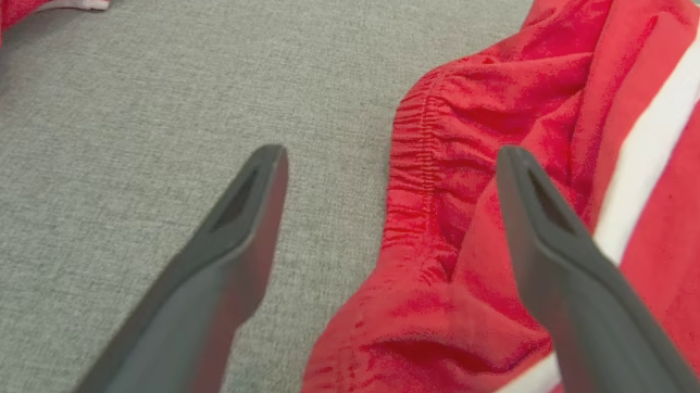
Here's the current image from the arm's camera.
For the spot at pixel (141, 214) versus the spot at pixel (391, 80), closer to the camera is the spot at pixel (141, 214).
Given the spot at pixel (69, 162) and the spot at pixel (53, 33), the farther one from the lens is the spot at pixel (53, 33).
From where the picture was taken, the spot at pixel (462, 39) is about 268mm away.
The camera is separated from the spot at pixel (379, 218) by 186mm.
